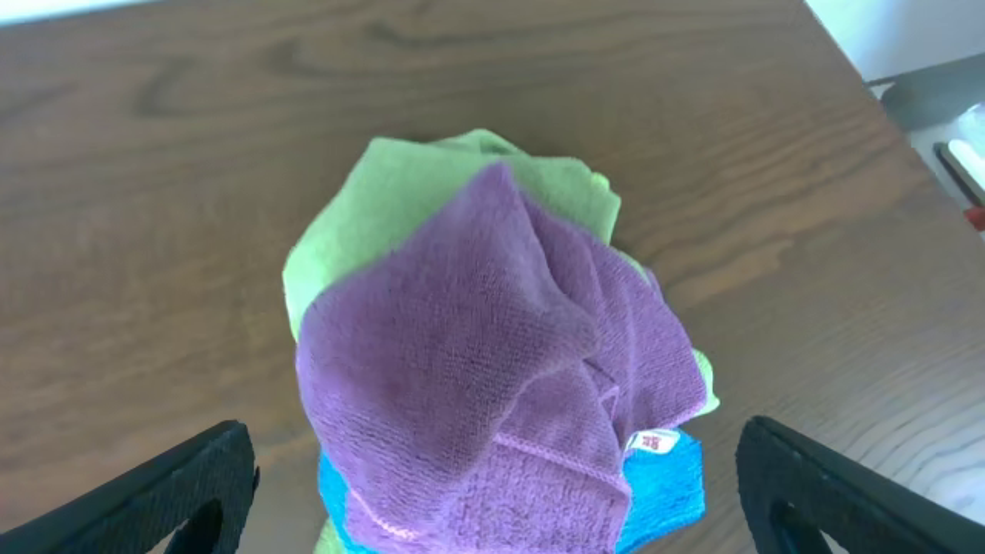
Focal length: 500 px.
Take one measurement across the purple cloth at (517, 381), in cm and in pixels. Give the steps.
True size: about 16.7 cm
Edges: (348, 511), (648, 283)
Apparent size = sqrt((648 - 348)^2 + (511 - 283)^2) = 377 px
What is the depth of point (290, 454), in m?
0.274
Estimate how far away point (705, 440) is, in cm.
30.4
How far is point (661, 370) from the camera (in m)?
0.235
